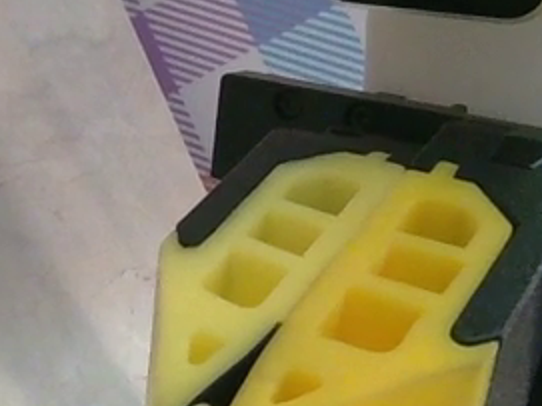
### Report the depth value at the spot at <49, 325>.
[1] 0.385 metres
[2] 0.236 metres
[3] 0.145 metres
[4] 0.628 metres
1

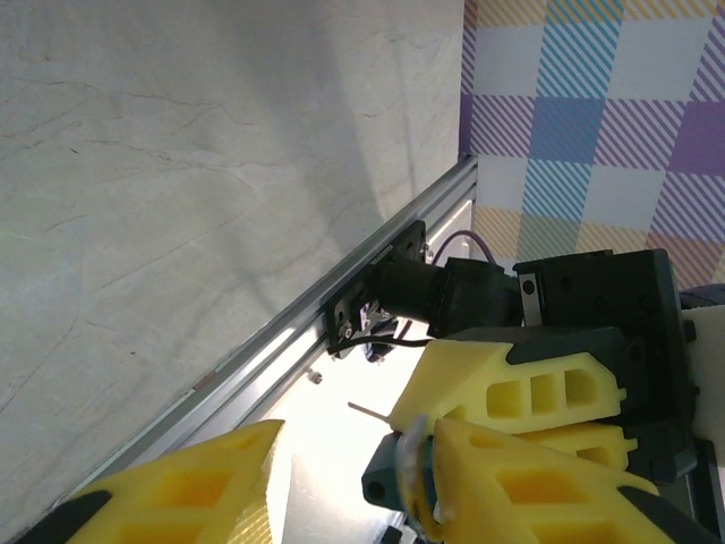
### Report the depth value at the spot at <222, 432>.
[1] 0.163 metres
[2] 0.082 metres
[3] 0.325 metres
3

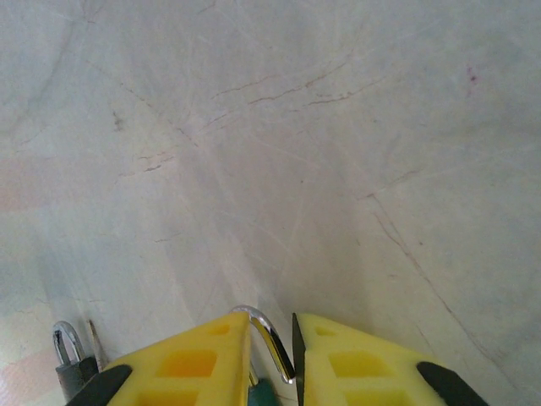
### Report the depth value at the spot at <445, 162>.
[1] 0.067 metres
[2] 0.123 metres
1

